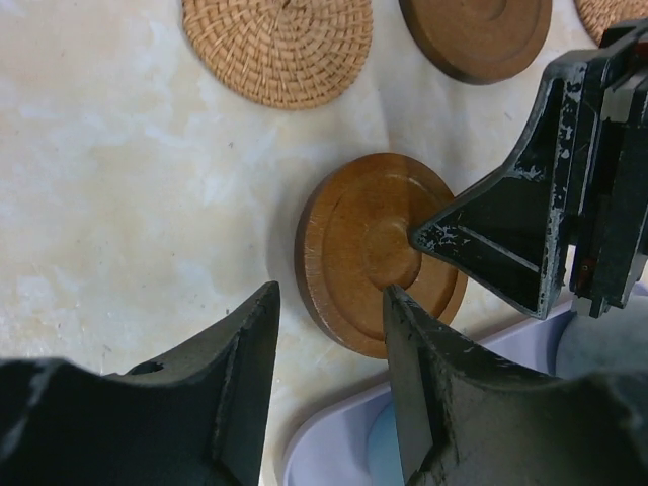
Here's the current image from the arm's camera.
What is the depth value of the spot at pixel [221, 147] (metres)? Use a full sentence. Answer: The spot at pixel [221, 147] appears at a camera distance of 0.19 metres.
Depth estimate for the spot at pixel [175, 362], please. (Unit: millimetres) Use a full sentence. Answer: The spot at pixel [175, 362] has a depth from the camera of 78 millimetres.
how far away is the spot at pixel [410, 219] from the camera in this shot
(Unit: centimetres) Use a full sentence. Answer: From where the picture was taken, the spot at pixel [410, 219] is about 21 centimetres away.
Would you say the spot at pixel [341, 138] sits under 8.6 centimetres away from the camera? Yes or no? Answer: no
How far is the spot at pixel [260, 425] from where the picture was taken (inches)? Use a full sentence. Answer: Measured from the camera, the spot at pixel [260, 425] is 4 inches away.
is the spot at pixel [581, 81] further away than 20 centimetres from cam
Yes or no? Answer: no
